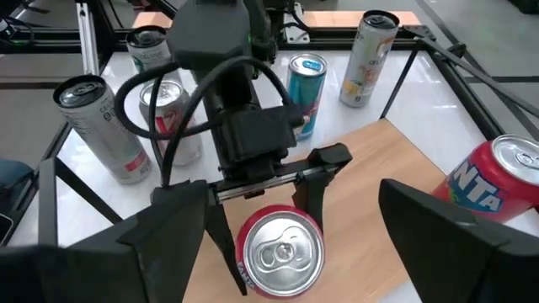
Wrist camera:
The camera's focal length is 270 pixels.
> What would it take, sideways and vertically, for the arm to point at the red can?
0.003m left, 0.073m down.
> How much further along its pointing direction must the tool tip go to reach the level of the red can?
0.057m.
